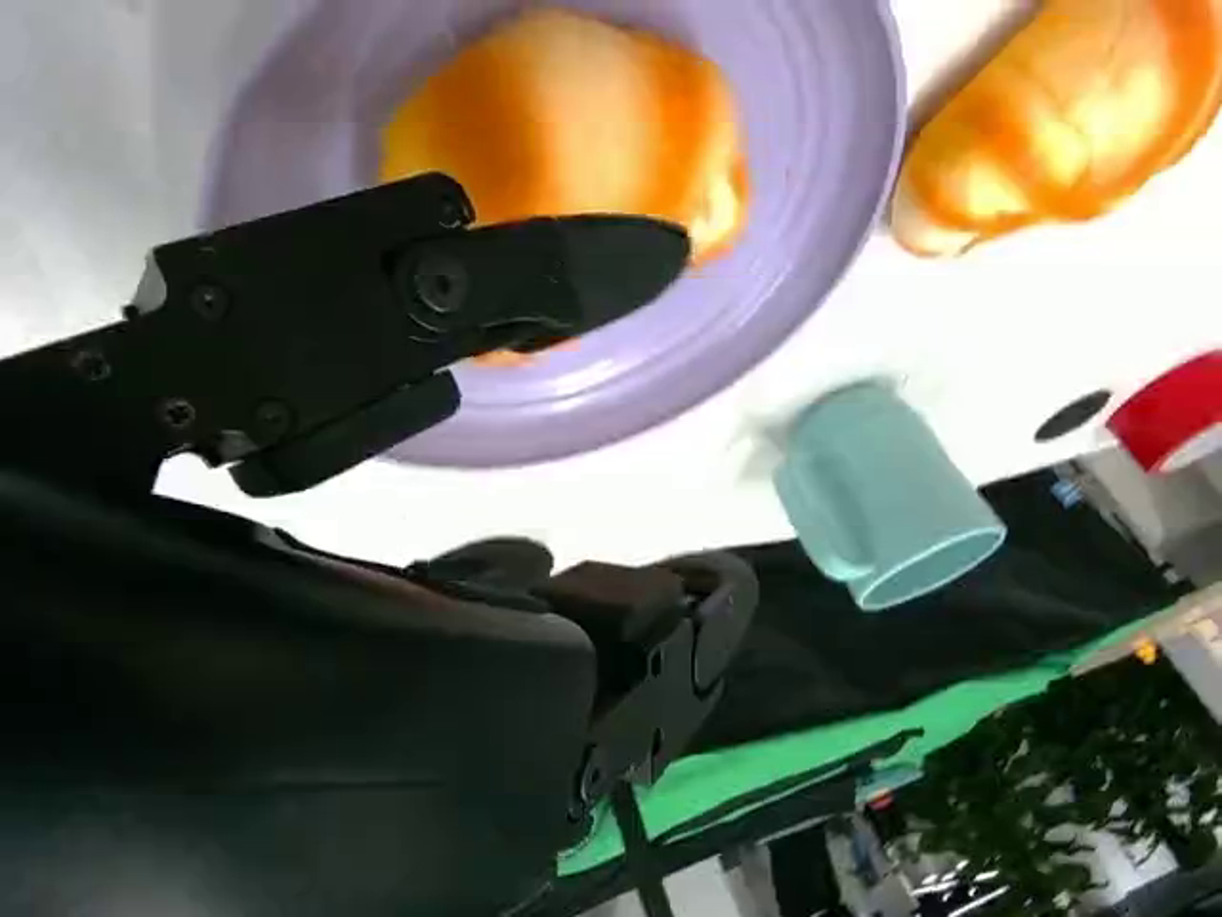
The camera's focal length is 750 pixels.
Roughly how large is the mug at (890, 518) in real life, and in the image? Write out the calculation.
Physical size ≈ 11.6 cm
Endpoints: (806, 409), (941, 585)
Size in the image = √((941 - 806)² + (585 - 409)²) = 222 px
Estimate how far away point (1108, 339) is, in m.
0.46
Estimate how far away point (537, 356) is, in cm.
27.0
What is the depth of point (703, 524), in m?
0.47
